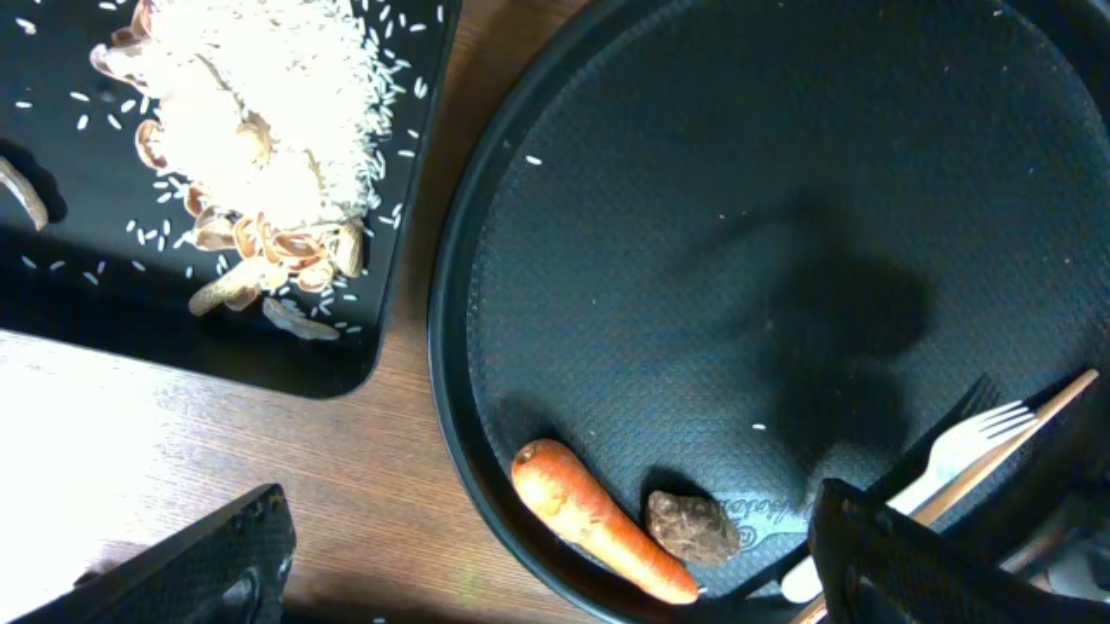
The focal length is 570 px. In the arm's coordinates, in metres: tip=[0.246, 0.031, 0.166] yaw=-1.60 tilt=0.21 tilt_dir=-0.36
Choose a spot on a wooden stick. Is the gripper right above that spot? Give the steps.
Wooden stick: at (977, 474)
Where the gripper would land: (529, 291)
Offset right in the picture ≈ 0.241 m
Offset up in the picture ≈ -0.100 m
Picture right, in the arm's axes = (cos(yaw), sin(yaw)) = (cos(-1.60), sin(-1.60)) = (-0.029, -1.000)
Picture up, in the arm's axes = (-sin(yaw), cos(yaw)) = (1.000, -0.029)
Move = offset right * picture right + offset up * picture up = 0.241 * (-0.029, -1.000) + (-0.100) * (1.000, -0.029) = (-0.107, -0.238) m
Target = tip + move = (0.246, 0.031) + (-0.107, -0.238) = (0.139, -0.207) m
Length of the move = sqrt((-0.107)^2 + (-0.238)^2) = 0.261 m
Lined up (within 0.02 m)? 0.261 >= 0.02, so no
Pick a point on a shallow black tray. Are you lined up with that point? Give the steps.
Shallow black tray: at (125, 318)
Where the gripper would land: (529, 291)
Offset right in the picture ≈ -0.174 m
Offset up in the picture ≈ -0.009 m
Picture right, in the arm's axes = (cos(yaw), sin(yaw)) = (cos(-1.60), sin(-1.60)) = (-0.029, -1.000)
Picture up, in the arm's axes = (-sin(yaw), cos(yaw)) = (1.000, -0.029)
Move = offset right * picture right + offset up * picture up = -0.174 * (-0.029, -1.000) + (-0.009) * (1.000, -0.029) = (-0.004, 0.174) m
Target = tip + move = (0.246, 0.031) + (-0.004, 0.174) = (0.242, 0.205) m
Length of the move = sqrt((-0.004)^2 + 0.174^2) = 0.174 m
Lined up (within 0.02 m)? 0.174 >= 0.02, so no
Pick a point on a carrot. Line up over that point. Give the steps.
Carrot: at (561, 491)
Where the gripper would land: (529, 291)
Offset right in the picture ≈ 0.014 m
Offset up in the picture ≈ -0.088 m
Picture right, in the arm's axes = (cos(yaw), sin(yaw)) = (cos(-1.60), sin(-1.60)) = (-0.029, -1.000)
Picture up, in the arm's axes = (-sin(yaw), cos(yaw)) = (1.000, -0.029)
Move = offset right * picture right + offset up * picture up = 0.014 * (-0.029, -1.000) + (-0.088) * (1.000, -0.029) = (-0.088, -0.011) m
Target = tip + move = (0.246, 0.031) + (-0.088, -0.011) = (0.158, 0.020) m
Length of the move = sqrt((-0.088)^2 + (-0.011)^2) = 0.089 m
Already lined up (within 0.02 m)? 0.089 >= 0.02, so no
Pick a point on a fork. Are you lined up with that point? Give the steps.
Fork: at (989, 430)
Where the gripper would land: (529, 291)
Offset right in the picture ≈ 0.247 m
Offset up in the picture ≈ -0.077 m
Picture right, in the arm's axes = (cos(yaw), sin(yaw)) = (cos(-1.60), sin(-1.60)) = (-0.029, -1.000)
Picture up, in the arm's axes = (-sin(yaw), cos(yaw)) = (1.000, -0.029)
Move = offset right * picture right + offset up * picture up = 0.247 * (-0.029, -1.000) + (-0.077) * (1.000, -0.029) = (-0.084, -0.245) m
Target = tip + move = (0.246, 0.031) + (-0.084, -0.245) = (0.162, -0.214) m
Length of the move = sqrt((-0.084)^2 + (-0.245)^2) = 0.259 m
Lined up (within 0.02 m)? 0.259 >= 0.02, so no
